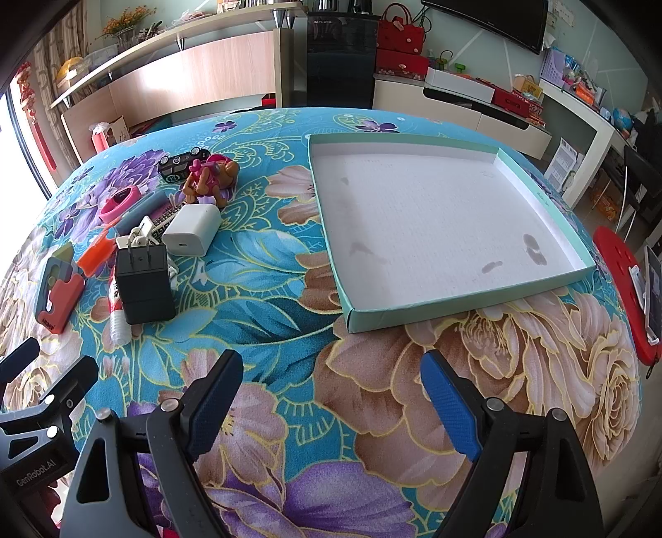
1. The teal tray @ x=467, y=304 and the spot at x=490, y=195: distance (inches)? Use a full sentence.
From the teal tray @ x=467, y=304 to the spot at x=490, y=195 it is 7.5 inches.
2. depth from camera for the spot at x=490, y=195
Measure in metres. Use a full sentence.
Measured from the camera, the spot at x=490, y=195 is 0.254 metres away.
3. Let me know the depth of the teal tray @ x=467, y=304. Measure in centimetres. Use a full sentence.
Looking through the camera, the teal tray @ x=467, y=304 is about 15.4 centimetres away.
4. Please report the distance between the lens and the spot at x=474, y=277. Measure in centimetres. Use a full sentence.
The distance from the camera to the spot at x=474, y=277 is 18.7 centimetres.
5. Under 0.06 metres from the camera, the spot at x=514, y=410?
No
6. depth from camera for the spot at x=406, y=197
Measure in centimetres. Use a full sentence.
Measured from the camera, the spot at x=406, y=197 is 23.9 centimetres away.
